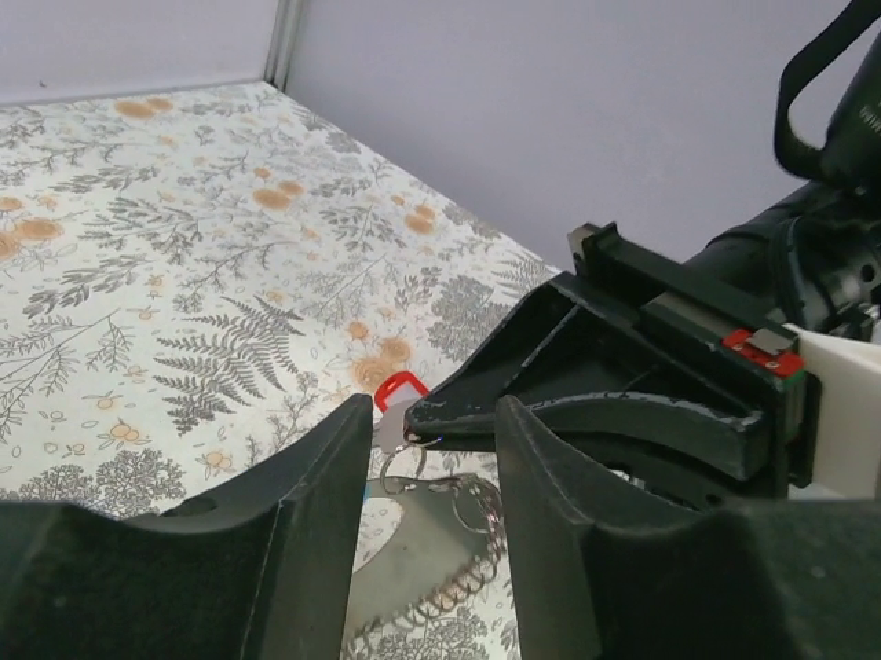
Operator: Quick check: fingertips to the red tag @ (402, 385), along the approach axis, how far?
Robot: 6 centimeters.
